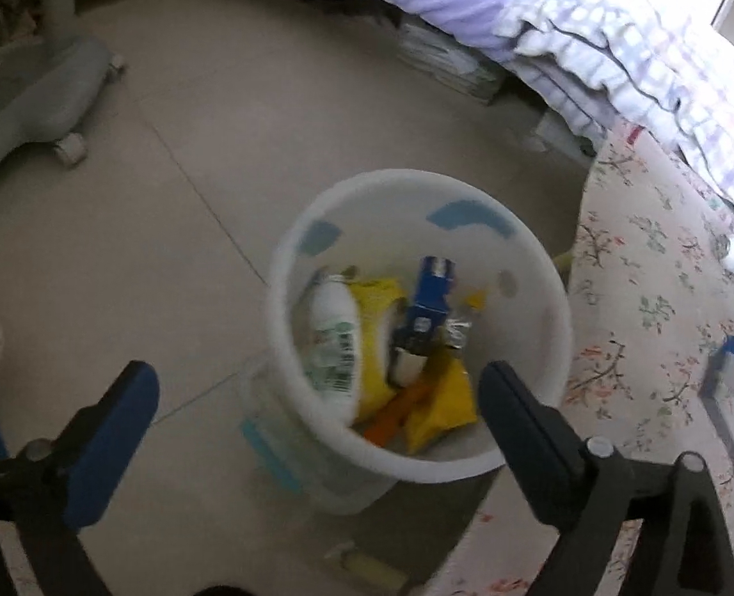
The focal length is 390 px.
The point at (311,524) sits 0.401 m from the camera.
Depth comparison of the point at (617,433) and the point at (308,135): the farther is the point at (308,135).
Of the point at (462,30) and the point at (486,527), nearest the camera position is the point at (486,527).
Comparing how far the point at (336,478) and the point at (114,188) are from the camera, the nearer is the point at (336,478).
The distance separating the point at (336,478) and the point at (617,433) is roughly 0.231 m.
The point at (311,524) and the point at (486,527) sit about 0.296 m from each other.
